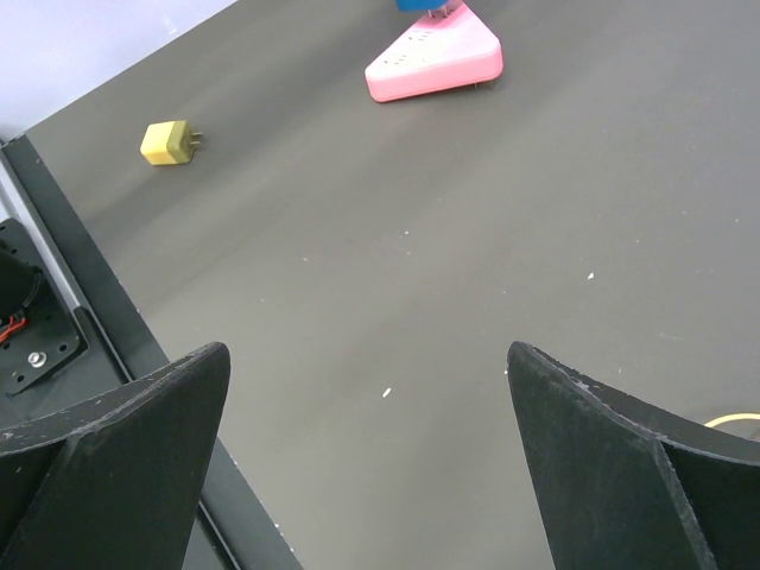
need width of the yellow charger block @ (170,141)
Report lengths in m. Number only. 0.052
